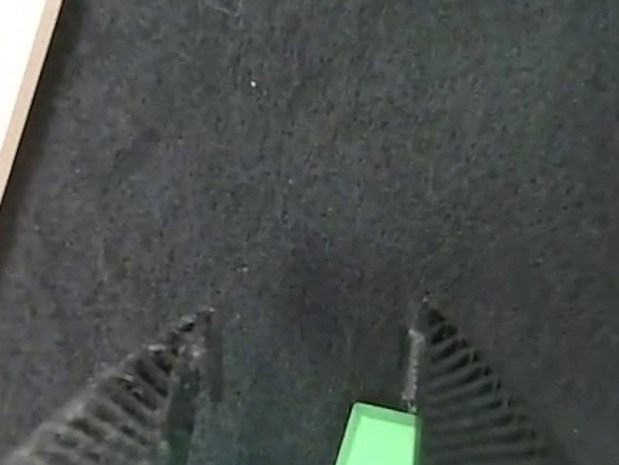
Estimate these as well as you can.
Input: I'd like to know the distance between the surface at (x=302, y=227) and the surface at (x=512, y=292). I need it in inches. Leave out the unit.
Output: 1.9
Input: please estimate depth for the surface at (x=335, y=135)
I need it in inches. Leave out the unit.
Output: 5.5
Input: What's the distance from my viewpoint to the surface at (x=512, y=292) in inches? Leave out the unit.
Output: 5.8
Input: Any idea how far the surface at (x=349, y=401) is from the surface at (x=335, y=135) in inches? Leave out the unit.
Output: 2.3
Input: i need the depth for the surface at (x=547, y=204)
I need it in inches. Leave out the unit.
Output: 5.7
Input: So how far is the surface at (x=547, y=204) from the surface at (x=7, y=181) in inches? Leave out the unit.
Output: 4.6
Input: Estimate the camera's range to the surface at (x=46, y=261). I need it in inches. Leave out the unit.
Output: 5.4
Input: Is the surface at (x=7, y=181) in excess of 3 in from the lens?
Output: Yes.
